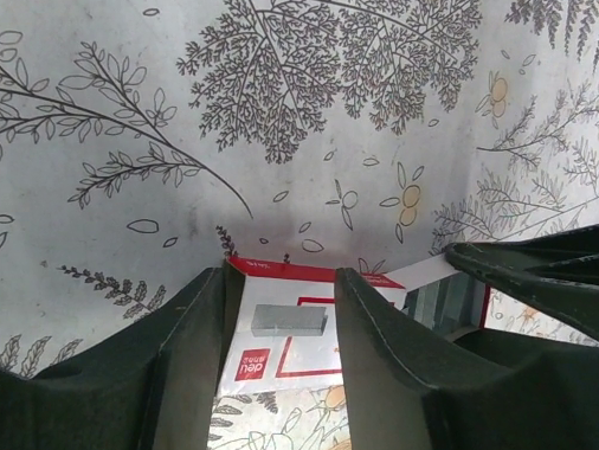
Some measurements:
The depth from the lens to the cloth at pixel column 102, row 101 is 12 cm.
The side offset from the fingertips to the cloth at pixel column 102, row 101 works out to 4 cm to the left.
